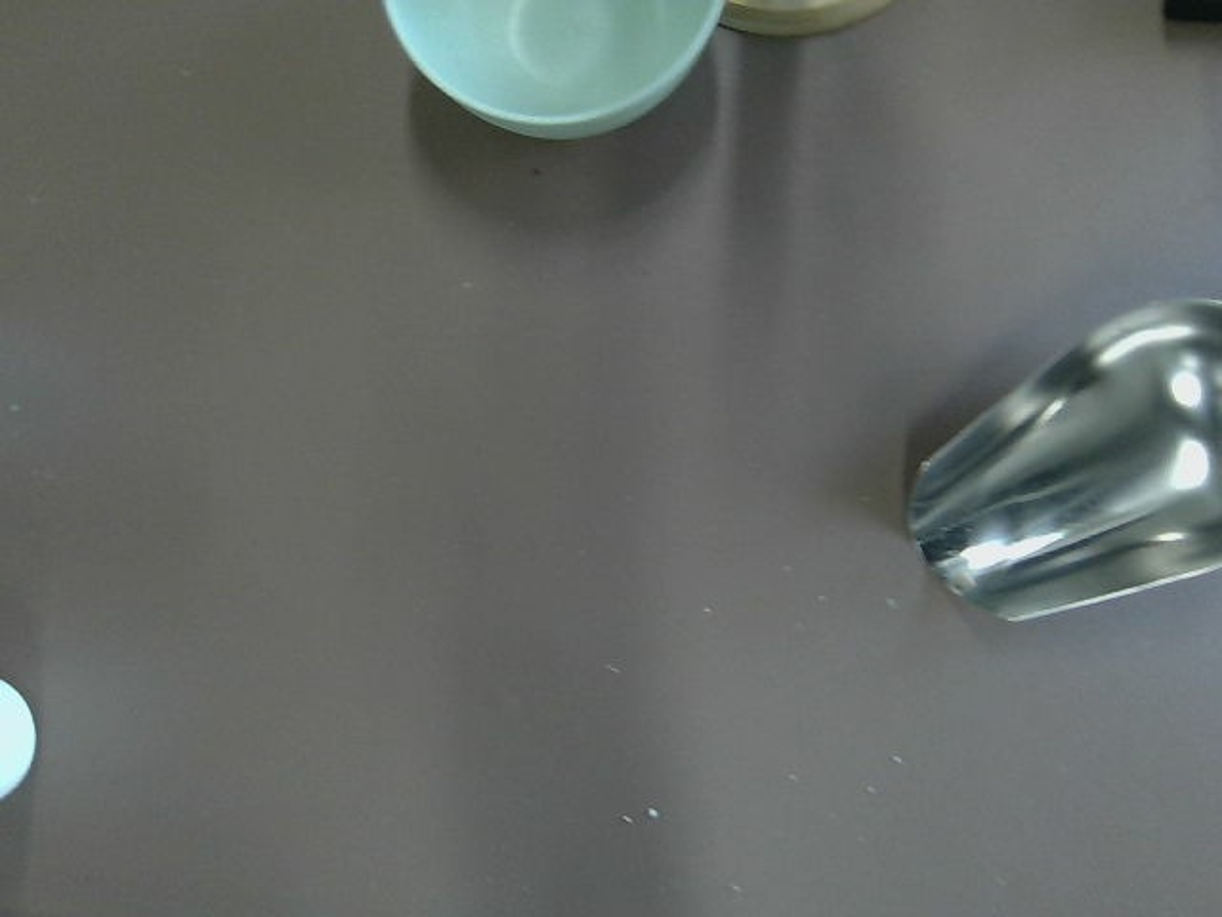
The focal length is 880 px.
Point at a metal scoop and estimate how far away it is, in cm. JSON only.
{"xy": [1079, 467], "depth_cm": 33.0}
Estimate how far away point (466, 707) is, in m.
0.371
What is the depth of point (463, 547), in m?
0.376
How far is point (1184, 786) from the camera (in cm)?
34.3
